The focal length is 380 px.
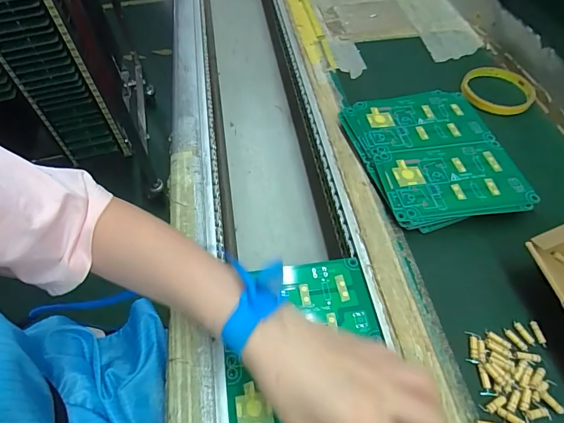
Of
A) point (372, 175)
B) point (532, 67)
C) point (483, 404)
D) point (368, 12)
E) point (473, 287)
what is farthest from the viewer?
point (368, 12)

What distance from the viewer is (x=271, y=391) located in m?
0.25

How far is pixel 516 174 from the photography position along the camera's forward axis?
0.41 meters

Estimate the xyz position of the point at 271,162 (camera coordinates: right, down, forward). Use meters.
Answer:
(-0.020, -0.080, 0.596)

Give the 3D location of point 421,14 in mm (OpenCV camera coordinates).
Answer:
(224, -322, 616)

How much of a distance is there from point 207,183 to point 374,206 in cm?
18.6

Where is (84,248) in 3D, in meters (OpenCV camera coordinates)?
(-0.167, 0.031, 0.304)

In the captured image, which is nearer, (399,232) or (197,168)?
(399,232)

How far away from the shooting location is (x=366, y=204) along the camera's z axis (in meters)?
0.41

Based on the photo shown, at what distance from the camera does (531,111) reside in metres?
0.48

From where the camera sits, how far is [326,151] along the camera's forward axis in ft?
1.51

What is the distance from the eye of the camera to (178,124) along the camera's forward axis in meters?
0.48

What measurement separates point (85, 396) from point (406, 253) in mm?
369

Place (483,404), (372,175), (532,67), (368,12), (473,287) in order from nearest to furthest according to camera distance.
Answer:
1. (483,404)
2. (473,287)
3. (372,175)
4. (532,67)
5. (368,12)

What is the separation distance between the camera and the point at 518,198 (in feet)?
1.28

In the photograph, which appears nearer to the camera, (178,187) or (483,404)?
(483,404)

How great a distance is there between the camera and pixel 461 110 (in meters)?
0.46

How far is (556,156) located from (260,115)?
0.42 meters

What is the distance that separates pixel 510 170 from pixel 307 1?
1.490 feet

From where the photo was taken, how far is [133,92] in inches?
57.60

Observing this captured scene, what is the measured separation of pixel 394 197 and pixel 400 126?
0.10 metres

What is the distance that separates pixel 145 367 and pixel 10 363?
231 mm

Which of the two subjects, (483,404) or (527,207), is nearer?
(483,404)
